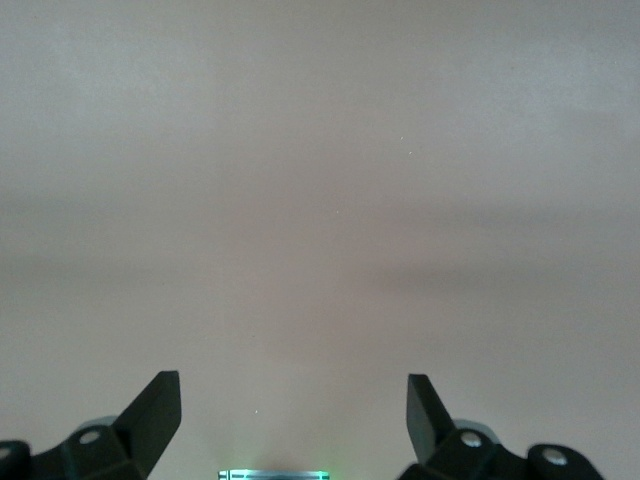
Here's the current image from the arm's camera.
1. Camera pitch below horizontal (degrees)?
74
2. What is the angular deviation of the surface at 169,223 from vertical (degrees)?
90
